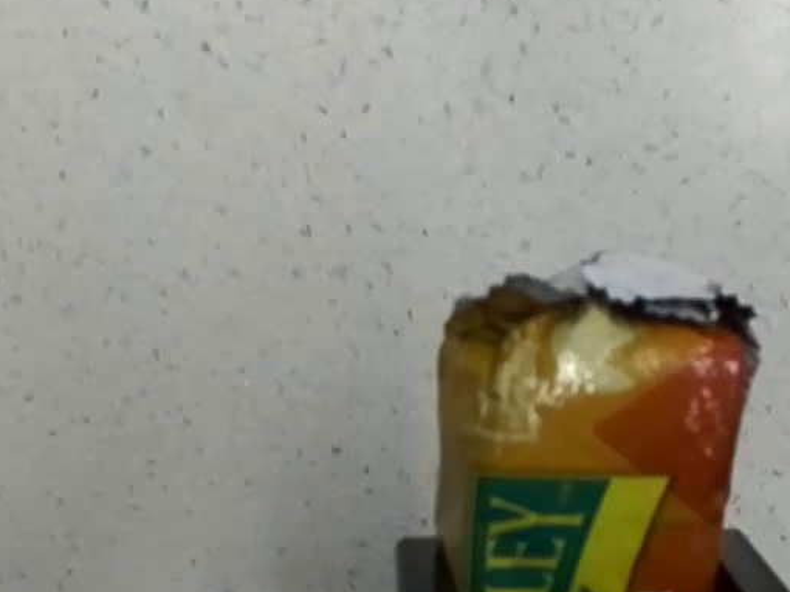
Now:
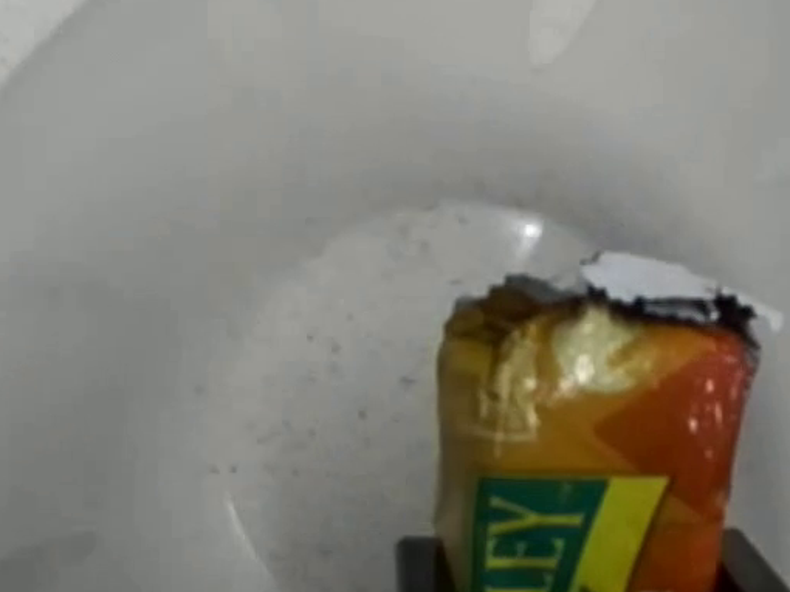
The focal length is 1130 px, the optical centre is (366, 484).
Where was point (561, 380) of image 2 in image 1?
moved
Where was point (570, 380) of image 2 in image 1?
moved
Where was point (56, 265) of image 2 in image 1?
out of view
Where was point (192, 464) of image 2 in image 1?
out of view
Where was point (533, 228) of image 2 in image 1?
out of view
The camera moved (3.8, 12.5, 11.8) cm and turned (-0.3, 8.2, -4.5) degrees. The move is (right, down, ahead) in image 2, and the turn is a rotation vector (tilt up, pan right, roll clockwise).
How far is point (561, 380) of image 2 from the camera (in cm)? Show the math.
In image 1: it moved, so can't triangulate
Estimated depth ≈ 13.5 cm
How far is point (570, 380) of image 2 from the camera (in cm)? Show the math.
In image 1: it moved, so can't triangulate
Estimated depth ≈ 13.5 cm
